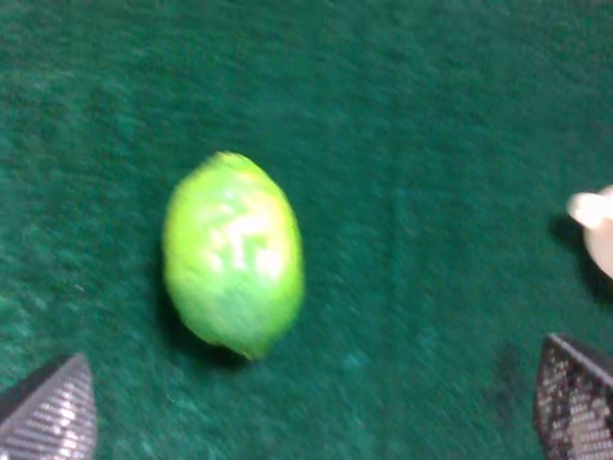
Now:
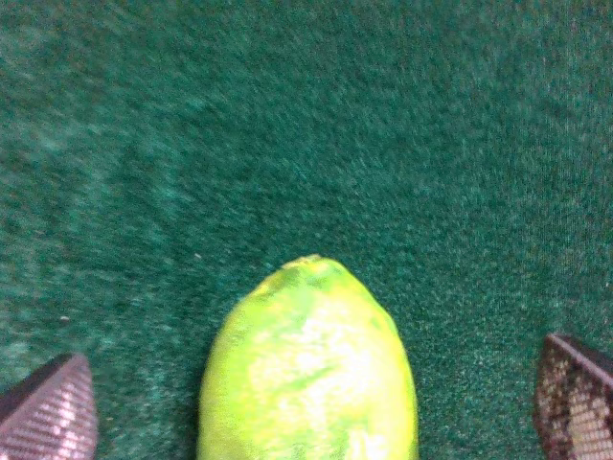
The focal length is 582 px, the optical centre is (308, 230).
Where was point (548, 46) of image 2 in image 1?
[387, 11]
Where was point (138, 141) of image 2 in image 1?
[101, 82]
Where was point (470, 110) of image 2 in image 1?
[335, 57]
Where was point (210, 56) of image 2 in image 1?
[146, 19]
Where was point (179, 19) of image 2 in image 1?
out of view
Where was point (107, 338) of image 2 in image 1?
[92, 220]
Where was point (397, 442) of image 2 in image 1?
[283, 252]
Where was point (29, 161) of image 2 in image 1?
[26, 99]
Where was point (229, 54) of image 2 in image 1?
[163, 19]
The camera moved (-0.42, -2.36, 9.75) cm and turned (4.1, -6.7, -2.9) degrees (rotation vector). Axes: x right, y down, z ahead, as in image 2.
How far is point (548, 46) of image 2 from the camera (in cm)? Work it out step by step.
Same point in image 1: (387, 11)
Lens distortion: small
Without the rotation = (387, 11) rotated by (-4.1, 6.7, 2.9) degrees = (465, 59)
Disparity in x = 465 - 548 = -83 px
Pixels from centre = 465 - 308 = 157 px
Depth = (focal length × move right - pixels from centre × move ahead) / disparity = (582 × (-0.42) - 157 × 9.75) / (-83) = (-244.44 - 1530.75) / (-83) = -1775.19 / (-83) = 21.4 cm
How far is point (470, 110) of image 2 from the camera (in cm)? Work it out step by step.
Same point in image 1: (335, 57)
Lens distortion: small
Without the rotation = (335, 57) rotated by (-4.1, 6.7, 2.9) degrees = (410, 103)
Disparity in x = 410 - 470 = -60 px
Pixels from centre = 410 - 308 = 102 px
Depth = (focal length × move right - pixels from centre × move ahead) / disparity = (582 × (-0.42) - 102 × 9.75) / (-60) = (-244.44 - 994.5) / (-60) = -1238.94 / (-60) = 20.6 cm
